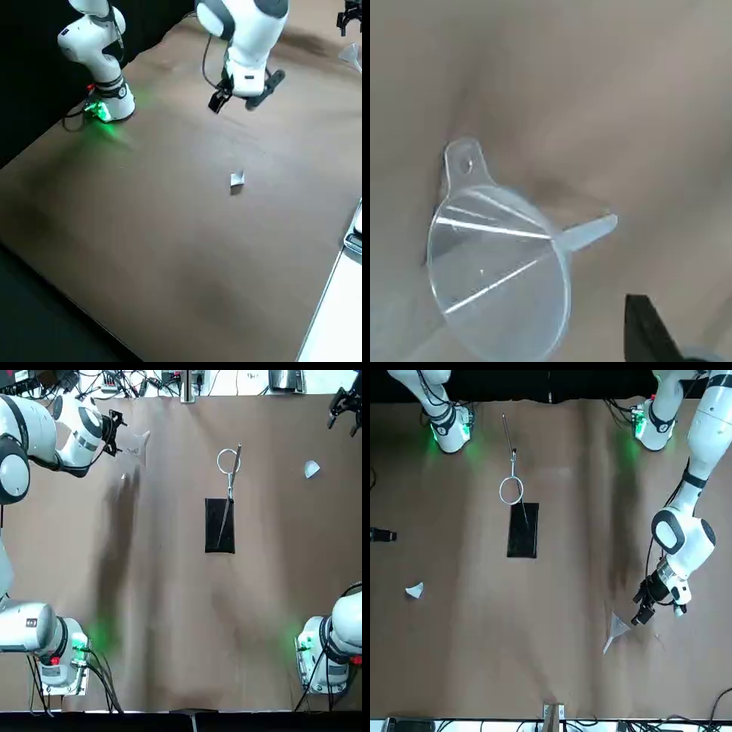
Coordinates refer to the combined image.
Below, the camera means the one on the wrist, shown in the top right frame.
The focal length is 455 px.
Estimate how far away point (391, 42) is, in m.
0.191
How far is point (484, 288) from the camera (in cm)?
24.8
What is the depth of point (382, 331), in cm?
24.3
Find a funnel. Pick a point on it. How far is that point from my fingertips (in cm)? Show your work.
Where the fingertips would meet: pixel (494, 301), depth: about 15.6 cm
Funnel: pixel (499, 271), depth: about 24.6 cm
Forward = object depth - fingertip depth = 24.6 - 15.6 = 9.0 cm
Right of the fingertips: about -0.2 cm
Down from the fingertips: about 1.3 cm
Straight-line distance = sqrt(forward^2 + right^2 + down^2) = sqrt(9.0^2 + (-0.2)^2 + 1.3^2) = 9.1 cm
